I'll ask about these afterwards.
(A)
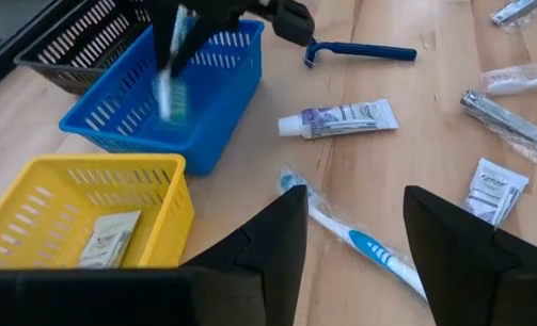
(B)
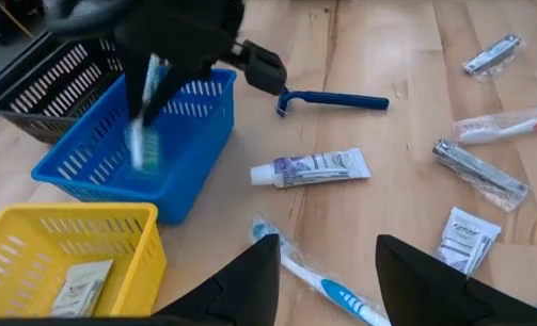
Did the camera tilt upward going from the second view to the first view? No
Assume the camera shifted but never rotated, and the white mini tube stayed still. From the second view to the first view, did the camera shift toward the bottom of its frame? Yes
